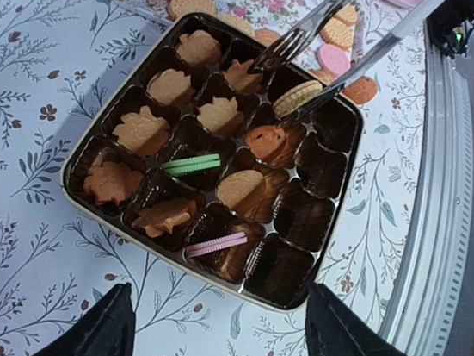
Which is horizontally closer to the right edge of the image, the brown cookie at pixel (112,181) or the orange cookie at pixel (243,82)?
the orange cookie
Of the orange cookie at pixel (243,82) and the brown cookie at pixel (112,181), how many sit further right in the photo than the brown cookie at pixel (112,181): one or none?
one
